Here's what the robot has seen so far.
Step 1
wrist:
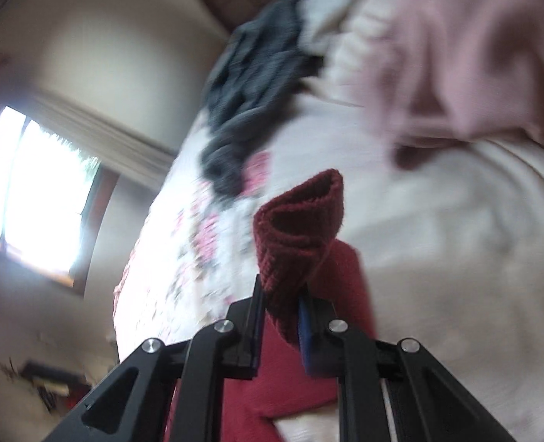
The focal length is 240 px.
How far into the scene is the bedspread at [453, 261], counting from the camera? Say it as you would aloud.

seventeen centimetres

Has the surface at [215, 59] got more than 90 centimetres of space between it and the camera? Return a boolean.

true

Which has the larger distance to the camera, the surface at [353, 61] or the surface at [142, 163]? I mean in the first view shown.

the surface at [142, 163]

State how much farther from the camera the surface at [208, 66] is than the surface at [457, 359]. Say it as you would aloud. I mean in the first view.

one hundred thirty-four centimetres

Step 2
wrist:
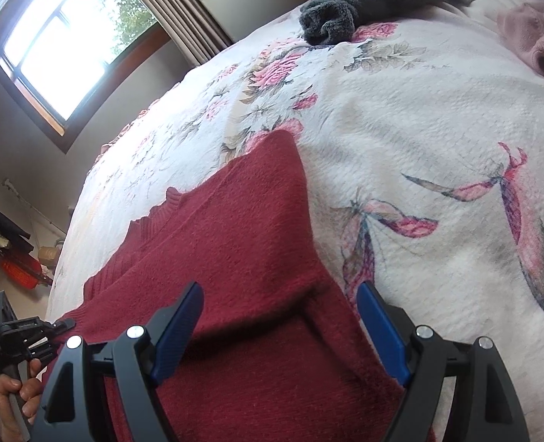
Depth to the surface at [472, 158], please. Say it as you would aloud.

twelve centimetres

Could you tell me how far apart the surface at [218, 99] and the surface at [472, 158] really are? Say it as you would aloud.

fifty-four centimetres

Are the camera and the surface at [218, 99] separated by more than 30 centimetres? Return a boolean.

true

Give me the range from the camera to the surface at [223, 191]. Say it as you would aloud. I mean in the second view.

twenty-four centimetres

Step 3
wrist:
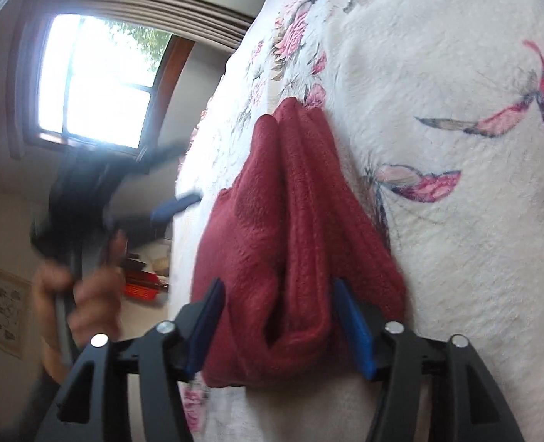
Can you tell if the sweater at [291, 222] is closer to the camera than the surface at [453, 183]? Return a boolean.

false

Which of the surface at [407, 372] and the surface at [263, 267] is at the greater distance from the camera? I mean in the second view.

the surface at [263, 267]

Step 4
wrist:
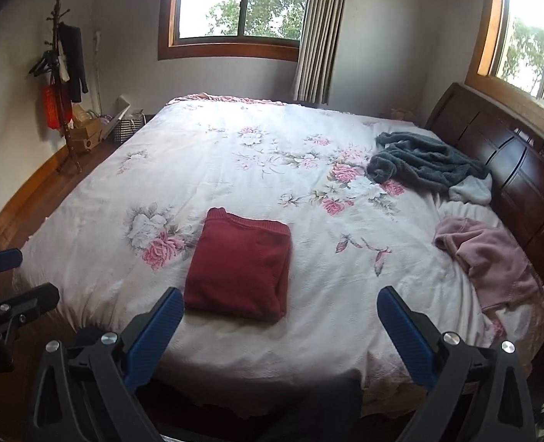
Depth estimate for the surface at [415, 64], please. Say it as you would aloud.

one hundred fifty-five centimetres

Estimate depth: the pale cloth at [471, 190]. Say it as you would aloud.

eighty centimetres

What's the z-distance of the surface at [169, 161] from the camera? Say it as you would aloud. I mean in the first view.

one hundred fifty-seven centimetres

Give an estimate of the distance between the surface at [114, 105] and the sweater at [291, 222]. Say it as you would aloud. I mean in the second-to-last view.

two hundred thirty-eight centimetres

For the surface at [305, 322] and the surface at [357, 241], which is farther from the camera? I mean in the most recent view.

the surface at [357, 241]

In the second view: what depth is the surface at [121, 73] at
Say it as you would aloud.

one hundred twenty-eight centimetres

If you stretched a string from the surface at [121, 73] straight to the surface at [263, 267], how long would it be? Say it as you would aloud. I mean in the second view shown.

one hundred ninety-eight centimetres

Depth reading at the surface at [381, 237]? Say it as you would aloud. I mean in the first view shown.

twenty-four centimetres

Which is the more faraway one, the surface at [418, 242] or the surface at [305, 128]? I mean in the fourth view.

the surface at [305, 128]

